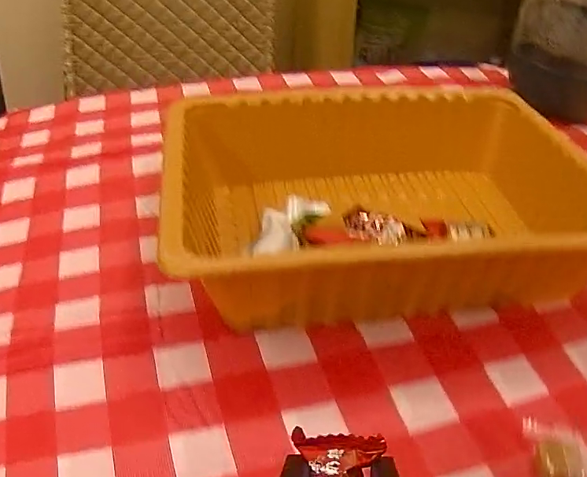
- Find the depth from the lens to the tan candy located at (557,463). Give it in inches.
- I'd estimate 9.0 in.
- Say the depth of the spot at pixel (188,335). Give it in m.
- I'd estimate 0.306 m.
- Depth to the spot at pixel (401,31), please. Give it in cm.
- I'd say 141.6 cm.
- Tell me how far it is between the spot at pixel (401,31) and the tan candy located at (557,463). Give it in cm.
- My estimate is 135.0 cm.
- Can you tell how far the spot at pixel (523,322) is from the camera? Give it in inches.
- The spot at pixel (523,322) sits about 12.5 in away.
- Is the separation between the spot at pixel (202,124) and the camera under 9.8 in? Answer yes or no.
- no
